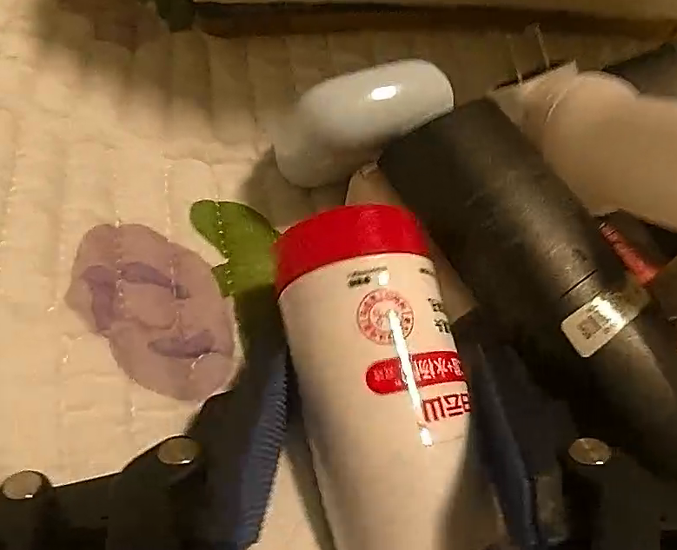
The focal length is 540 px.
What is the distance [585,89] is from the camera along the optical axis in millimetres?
126

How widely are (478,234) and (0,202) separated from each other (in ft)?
0.37

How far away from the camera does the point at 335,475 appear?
99 mm

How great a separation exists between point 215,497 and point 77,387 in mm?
38

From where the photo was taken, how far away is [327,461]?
0.10 m

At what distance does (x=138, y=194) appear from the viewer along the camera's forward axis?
5.26 inches

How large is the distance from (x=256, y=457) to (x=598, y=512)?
0.178 feet

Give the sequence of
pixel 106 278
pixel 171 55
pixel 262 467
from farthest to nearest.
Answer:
pixel 171 55 > pixel 106 278 > pixel 262 467

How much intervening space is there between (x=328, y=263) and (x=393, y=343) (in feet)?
0.07

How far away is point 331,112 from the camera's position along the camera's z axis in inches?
5.06

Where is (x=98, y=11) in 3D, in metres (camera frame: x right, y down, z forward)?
(-0.084, -0.087, 0.153)

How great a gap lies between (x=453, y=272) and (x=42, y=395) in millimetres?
96

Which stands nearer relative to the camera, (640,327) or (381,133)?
(640,327)

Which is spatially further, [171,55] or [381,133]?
[171,55]

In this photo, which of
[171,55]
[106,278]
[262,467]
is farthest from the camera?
[171,55]

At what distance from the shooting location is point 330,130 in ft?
0.43

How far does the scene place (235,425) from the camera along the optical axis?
89 mm

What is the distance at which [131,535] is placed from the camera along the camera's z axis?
64 mm

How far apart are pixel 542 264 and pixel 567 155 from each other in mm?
35

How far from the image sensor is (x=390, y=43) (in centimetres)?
17.8

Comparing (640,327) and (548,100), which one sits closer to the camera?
(640,327)

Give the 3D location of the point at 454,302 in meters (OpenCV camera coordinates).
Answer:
(0.028, 0.007, 0.126)

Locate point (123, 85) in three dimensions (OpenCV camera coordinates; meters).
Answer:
(-0.067, -0.056, 0.148)
